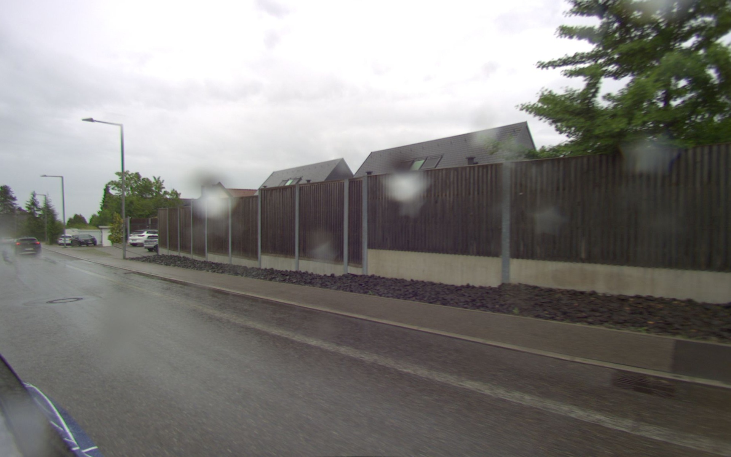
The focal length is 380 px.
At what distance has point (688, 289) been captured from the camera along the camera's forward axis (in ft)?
20.3

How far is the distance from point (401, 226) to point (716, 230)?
590 cm

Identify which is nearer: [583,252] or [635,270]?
[635,270]

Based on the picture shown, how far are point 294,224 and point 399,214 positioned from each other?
4.53m

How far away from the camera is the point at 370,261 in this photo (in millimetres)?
10495

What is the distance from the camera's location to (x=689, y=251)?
6212 mm

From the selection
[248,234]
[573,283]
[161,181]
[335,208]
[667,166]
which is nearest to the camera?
[667,166]

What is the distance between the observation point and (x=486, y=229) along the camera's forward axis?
327 inches

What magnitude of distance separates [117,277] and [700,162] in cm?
1647

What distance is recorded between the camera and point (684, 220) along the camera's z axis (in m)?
6.23

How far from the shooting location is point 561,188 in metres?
7.33

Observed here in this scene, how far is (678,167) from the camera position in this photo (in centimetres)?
623

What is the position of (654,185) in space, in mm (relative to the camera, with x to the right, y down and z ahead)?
(5010, -696, 6467)

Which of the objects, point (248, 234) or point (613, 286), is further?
point (248, 234)

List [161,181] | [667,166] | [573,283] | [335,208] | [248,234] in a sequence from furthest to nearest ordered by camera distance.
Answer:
1. [161,181]
2. [248,234]
3. [335,208]
4. [573,283]
5. [667,166]

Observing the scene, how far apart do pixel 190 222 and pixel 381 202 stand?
530 inches

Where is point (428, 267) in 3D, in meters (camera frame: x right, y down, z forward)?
(1.67, 0.94, 9.25)

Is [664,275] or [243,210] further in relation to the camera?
[243,210]

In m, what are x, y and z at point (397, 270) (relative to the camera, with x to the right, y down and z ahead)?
(0.98, 1.10, 9.83)

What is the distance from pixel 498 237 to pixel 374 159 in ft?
95.3

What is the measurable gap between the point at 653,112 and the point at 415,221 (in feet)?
16.5

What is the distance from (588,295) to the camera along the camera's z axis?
6966mm

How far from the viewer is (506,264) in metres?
8.01
